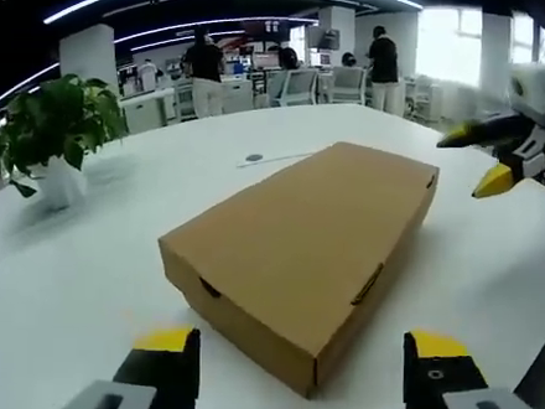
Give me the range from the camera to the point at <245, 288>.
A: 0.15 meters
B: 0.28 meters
A
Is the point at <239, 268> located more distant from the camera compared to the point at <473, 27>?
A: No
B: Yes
A
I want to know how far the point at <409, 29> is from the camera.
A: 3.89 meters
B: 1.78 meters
A
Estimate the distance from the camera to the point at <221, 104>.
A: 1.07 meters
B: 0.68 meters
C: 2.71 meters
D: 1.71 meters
C
